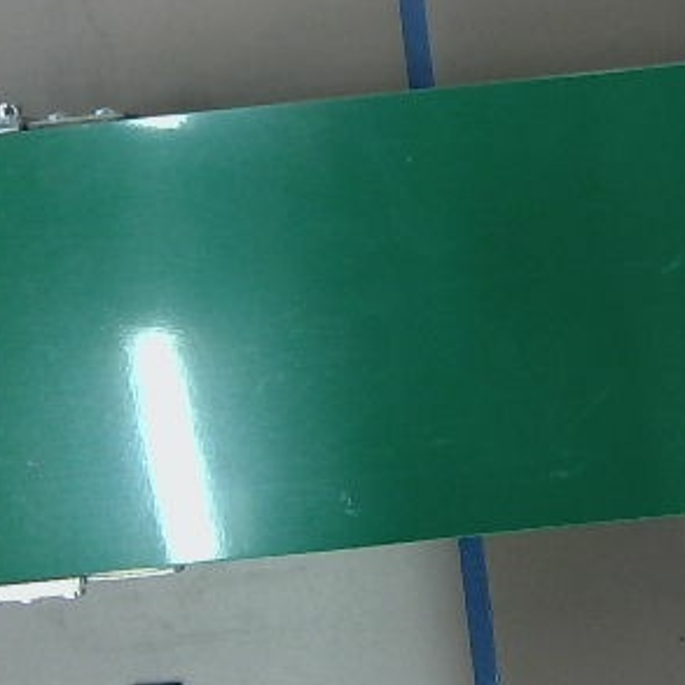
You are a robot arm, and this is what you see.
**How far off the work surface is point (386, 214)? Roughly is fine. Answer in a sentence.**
Point (386, 214) is 7 centimetres above the work surface.

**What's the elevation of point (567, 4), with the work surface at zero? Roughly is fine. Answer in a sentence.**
Measured up from the work surface, point (567, 4) is at 0 centimetres.

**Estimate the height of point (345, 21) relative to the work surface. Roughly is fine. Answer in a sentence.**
Point (345, 21) is 0 centimetres above the work surface.

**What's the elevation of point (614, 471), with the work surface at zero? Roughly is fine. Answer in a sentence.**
Point (614, 471) is 7 centimetres above the work surface.

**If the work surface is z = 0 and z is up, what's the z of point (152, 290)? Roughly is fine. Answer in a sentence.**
Relative to the work surface, the height of point (152, 290) is 7 centimetres.

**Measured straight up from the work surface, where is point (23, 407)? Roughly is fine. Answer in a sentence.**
Point (23, 407) is 7 centimetres above the work surface.

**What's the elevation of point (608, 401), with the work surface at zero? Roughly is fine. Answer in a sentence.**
Relative to the work surface, the height of point (608, 401) is 7 centimetres.

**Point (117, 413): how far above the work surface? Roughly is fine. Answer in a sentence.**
Measured up from the work surface, point (117, 413) is at 7 centimetres.

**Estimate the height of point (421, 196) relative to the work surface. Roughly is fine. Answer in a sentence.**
Point (421, 196) is 7 centimetres above the work surface.

